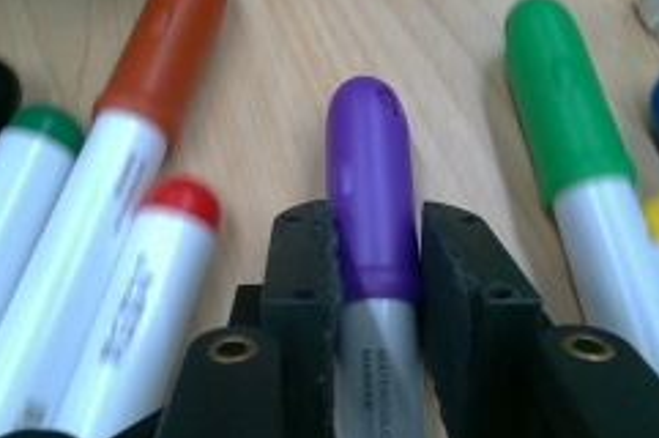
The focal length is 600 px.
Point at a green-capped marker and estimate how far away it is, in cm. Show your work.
Location: (561, 102)
Edges: (519, 107), (598, 84)
Size in pixels = √((598 − 519)² + (107 − 84)²) = 82 px
Real size ≈ 1.5 cm
Distance = focal length × real size / size in pixels = 600 × 1.5 / 82 = 11.0 cm
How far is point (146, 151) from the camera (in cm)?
11.1
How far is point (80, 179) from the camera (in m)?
0.11
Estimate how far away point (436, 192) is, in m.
0.12
